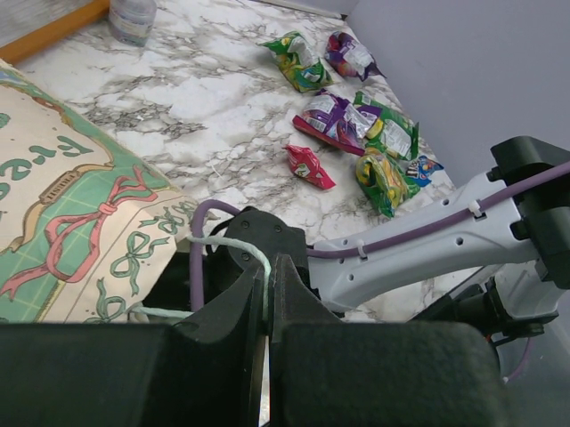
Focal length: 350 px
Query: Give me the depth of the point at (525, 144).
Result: 242mm
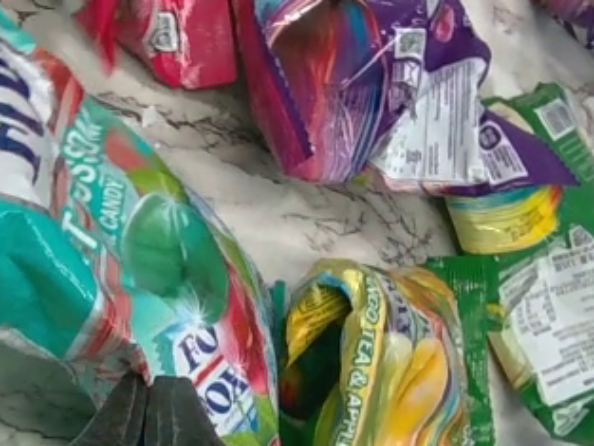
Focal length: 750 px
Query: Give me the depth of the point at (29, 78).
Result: 163mm
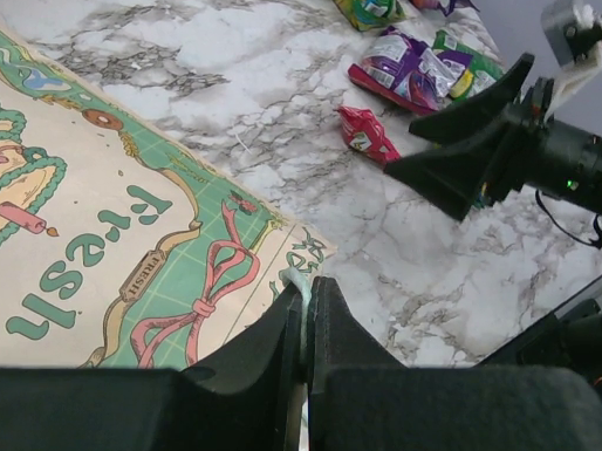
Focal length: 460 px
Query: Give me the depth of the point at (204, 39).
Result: 494mm
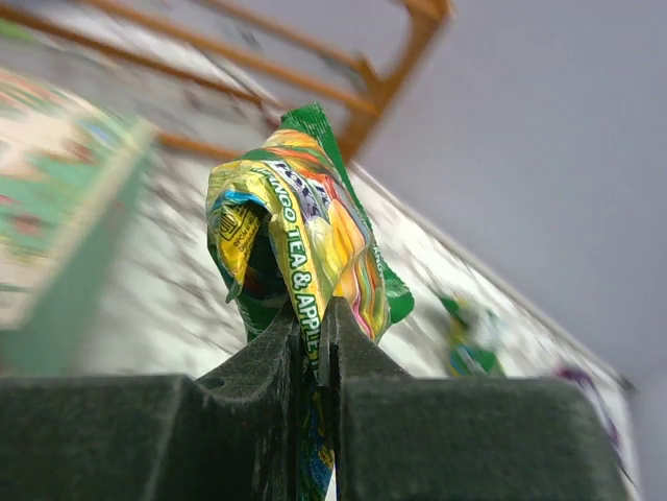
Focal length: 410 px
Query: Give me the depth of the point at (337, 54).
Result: 604mm
